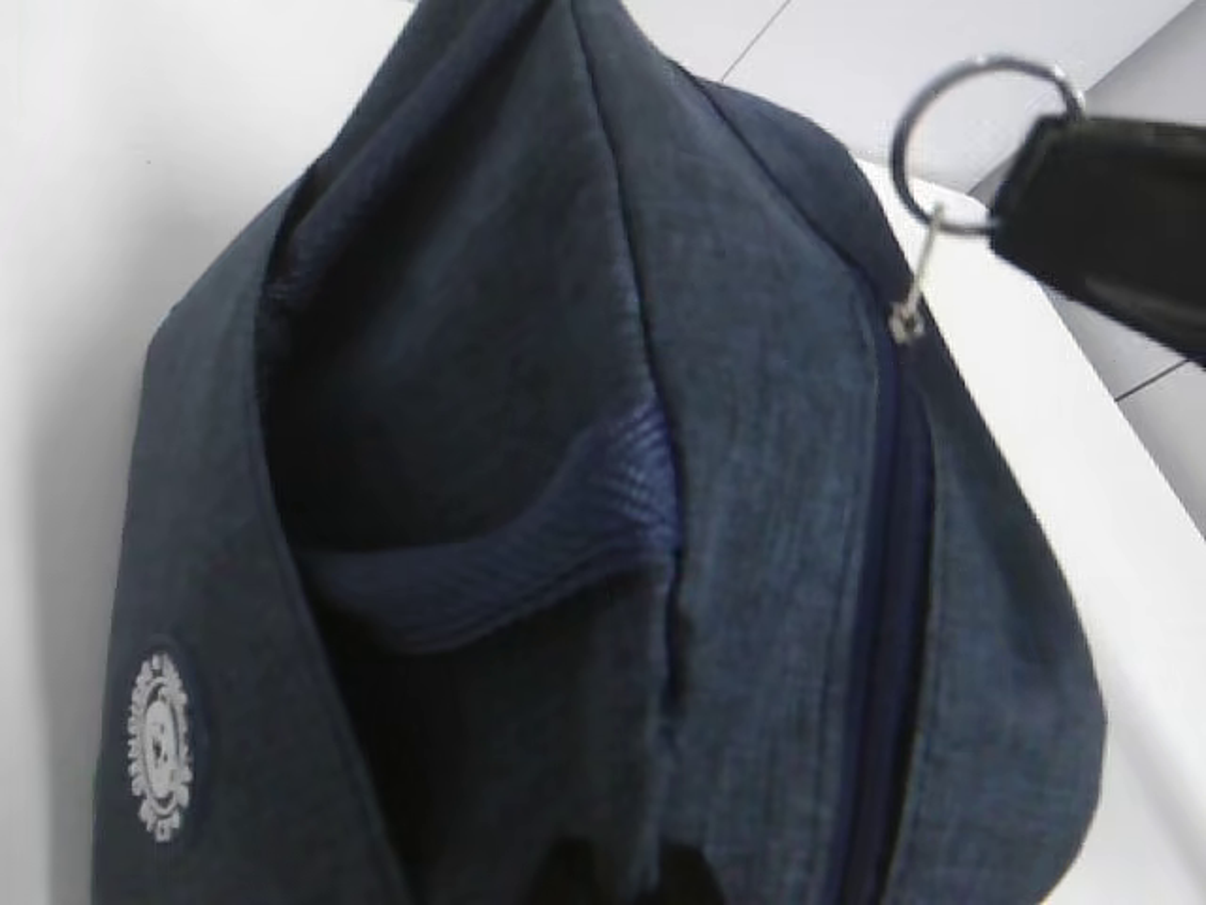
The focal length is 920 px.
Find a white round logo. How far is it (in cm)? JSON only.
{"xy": [161, 755], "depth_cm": 18.6}
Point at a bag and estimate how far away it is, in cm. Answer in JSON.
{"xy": [571, 564], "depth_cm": 12.9}
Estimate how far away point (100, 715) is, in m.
0.234
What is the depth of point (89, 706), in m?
0.234
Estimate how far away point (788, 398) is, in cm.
14.5
